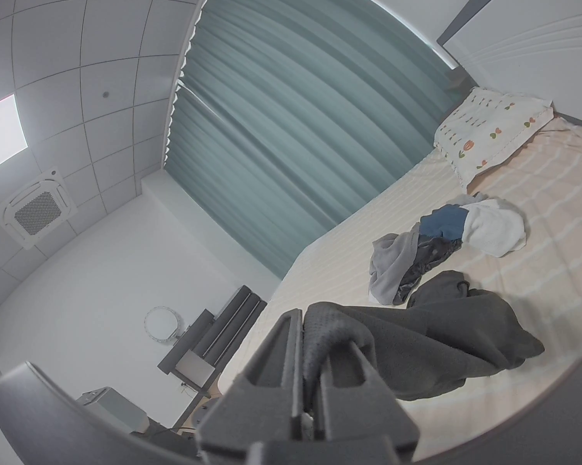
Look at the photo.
The straight-line distance between the surface at 332,168 and the surface at 484,205 is 150 centimeters.
The straight-line distance between the surface at 222,333 and the surface at 195,369 is 65 centimeters.
The straight-line distance between the surface at 267,196 and the surface at 310,198 is 57 centimeters.
